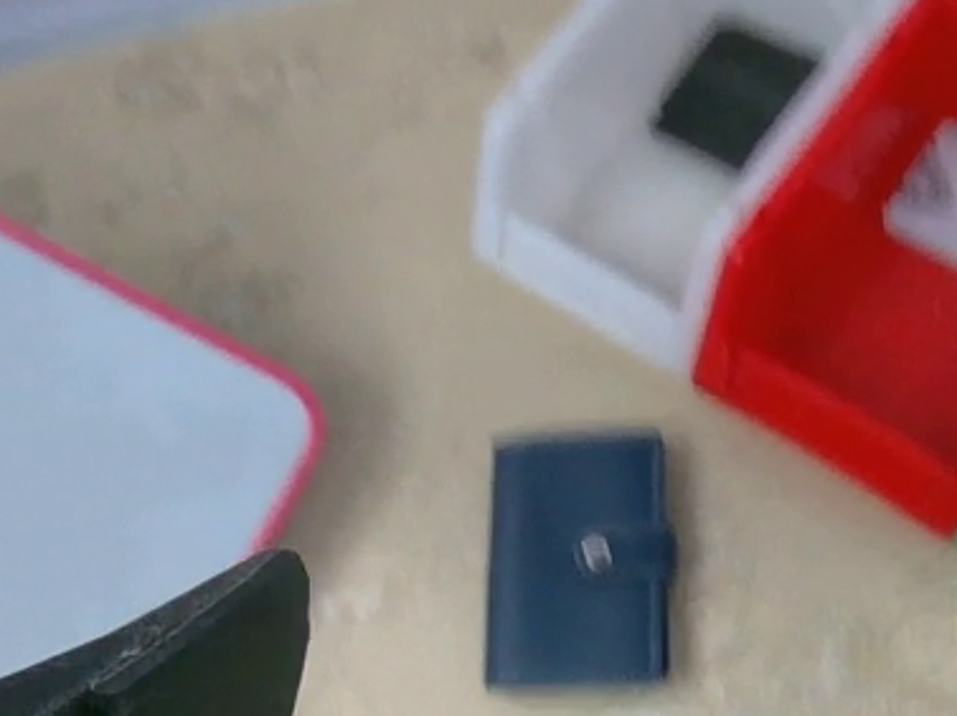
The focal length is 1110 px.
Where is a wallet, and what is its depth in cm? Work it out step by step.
Position in the image: (580, 542)
Edges: (581, 435), (581, 684)
Span in the image = 684 − 435 = 249 px
True span ≈ 10.1 cm
Distance from the camera = focal length × true span ÷ span in the image = 1110 × 10.1 ÷ 249 = 45.0 cm
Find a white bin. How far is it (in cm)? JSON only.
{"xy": [610, 212], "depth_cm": 51.0}
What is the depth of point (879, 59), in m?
0.415
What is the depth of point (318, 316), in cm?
53.2
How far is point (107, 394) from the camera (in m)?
0.433
